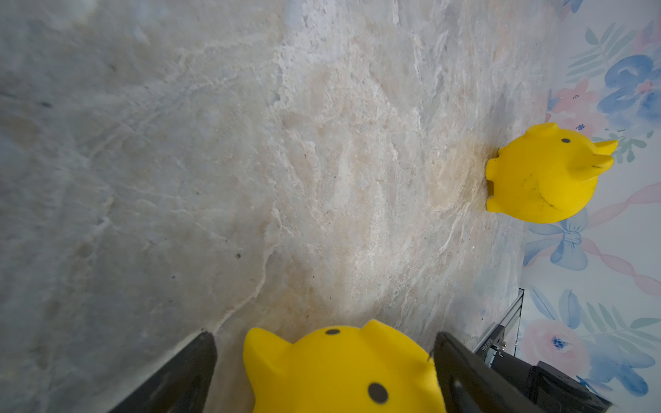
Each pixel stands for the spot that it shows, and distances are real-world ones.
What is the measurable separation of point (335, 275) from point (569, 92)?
727 millimetres

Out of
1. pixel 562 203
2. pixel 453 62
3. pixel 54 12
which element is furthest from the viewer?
pixel 562 203

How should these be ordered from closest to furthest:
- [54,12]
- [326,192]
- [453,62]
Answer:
[54,12], [326,192], [453,62]

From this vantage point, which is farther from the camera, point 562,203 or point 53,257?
point 562,203

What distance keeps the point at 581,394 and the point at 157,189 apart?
525 millimetres

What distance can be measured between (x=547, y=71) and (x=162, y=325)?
73.2 centimetres

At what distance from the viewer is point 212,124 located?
9.8 cm

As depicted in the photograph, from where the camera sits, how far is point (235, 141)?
10.5cm

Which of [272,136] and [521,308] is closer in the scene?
[272,136]

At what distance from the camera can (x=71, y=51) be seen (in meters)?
0.071

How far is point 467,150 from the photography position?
0.271m

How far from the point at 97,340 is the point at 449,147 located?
11.21 inches

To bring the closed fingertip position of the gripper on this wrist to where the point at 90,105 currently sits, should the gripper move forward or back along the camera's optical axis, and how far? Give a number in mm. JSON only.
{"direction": "back", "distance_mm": 20}

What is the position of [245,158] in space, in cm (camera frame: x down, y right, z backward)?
(-2.3, -3.8, -10.9)

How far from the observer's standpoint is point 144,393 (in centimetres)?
6.3

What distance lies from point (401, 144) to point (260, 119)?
0.120 meters

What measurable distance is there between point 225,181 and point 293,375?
8.4 cm

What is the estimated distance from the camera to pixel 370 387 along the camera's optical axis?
0.090m

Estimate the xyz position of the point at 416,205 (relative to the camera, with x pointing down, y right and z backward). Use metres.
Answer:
(-0.004, 0.084, -0.213)

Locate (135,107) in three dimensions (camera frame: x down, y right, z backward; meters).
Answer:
(-0.034, -0.067, -0.082)

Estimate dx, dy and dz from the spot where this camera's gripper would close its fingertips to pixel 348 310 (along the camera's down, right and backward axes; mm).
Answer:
(18, 17, -75)

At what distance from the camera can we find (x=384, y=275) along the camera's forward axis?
0.193 m

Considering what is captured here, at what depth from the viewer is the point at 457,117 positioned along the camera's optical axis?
244 millimetres

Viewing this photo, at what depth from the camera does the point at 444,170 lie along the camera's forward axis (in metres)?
0.239

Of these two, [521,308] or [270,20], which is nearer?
[270,20]

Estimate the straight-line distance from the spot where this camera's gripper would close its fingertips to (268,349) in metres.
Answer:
0.034

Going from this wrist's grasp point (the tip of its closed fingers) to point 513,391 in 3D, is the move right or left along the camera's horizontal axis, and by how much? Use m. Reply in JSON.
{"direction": "right", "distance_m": 0.052}
